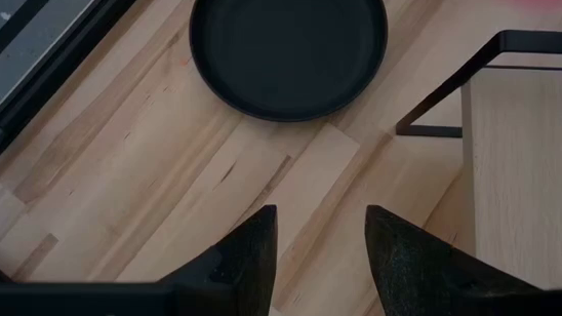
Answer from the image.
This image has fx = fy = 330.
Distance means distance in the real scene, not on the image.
The estimated distance from pixel (135, 187) to pixel (509, 206) is 32cm.
The real-world distance between pixel (110, 179) and pixel (185, 38) is approximately 17cm.
Relative to the camera, pixel (427, 176) sits at a depth of 32cm.
The scene depth at pixel (110, 179) is 34cm.
Measured from the camera, the farther of pixel (549, 157) and pixel (135, 187) is pixel (135, 187).
Of pixel (131, 91) and pixel (509, 206), the one nearer the lens is pixel (509, 206).
